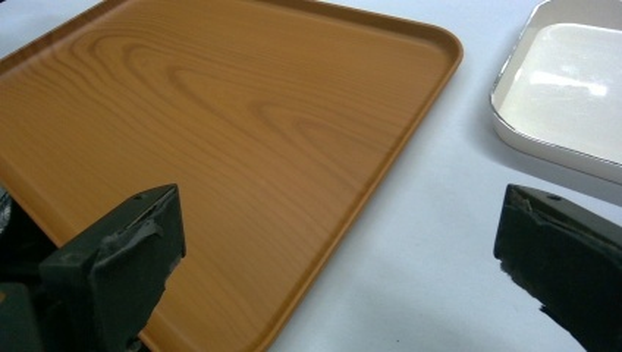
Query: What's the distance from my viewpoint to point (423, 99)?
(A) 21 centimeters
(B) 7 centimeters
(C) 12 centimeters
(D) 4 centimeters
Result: A
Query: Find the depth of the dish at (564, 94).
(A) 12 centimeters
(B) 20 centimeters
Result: B
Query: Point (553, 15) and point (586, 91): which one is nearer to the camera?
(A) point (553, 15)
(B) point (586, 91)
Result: B
